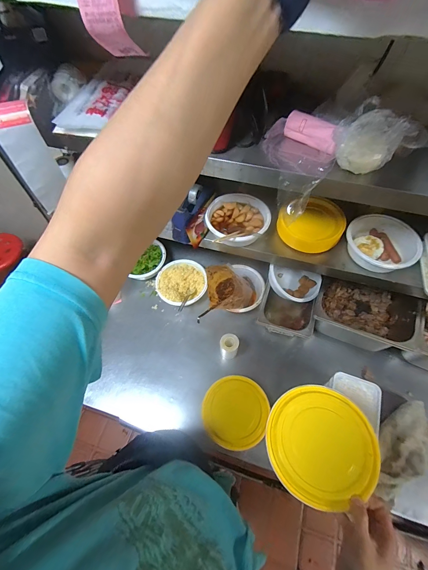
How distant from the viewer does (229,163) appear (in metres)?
0.547

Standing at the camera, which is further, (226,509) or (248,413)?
(248,413)

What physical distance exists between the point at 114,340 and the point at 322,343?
2.197 feet

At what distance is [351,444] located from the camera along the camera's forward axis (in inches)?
16.63

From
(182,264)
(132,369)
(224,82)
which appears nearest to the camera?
(224,82)

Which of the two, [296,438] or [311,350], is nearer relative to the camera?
[296,438]

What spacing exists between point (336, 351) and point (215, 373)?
398 mm

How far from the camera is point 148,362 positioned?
83.5 cm

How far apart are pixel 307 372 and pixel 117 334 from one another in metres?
0.631

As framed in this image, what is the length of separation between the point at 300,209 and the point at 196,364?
0.557 metres

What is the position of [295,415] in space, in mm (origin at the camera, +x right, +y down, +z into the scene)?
(137, 218, 454)

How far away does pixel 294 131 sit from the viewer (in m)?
0.542

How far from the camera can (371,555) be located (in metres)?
0.351

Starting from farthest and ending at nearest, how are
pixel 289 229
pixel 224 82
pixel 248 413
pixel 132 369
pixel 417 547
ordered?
pixel 417 547, pixel 132 369, pixel 289 229, pixel 248 413, pixel 224 82

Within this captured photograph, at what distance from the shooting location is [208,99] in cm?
19.3

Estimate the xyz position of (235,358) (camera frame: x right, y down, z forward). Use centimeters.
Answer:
(6.8, 23.6, 87.3)

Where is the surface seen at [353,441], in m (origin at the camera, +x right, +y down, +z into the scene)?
(0.217, 0.243, 0.424)

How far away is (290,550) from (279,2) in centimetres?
167.8

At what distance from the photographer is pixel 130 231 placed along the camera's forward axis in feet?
0.722

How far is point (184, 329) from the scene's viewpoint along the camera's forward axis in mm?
885

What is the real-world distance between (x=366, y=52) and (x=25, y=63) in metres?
0.830

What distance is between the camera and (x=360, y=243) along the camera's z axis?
726 millimetres

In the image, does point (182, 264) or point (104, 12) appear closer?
point (104, 12)
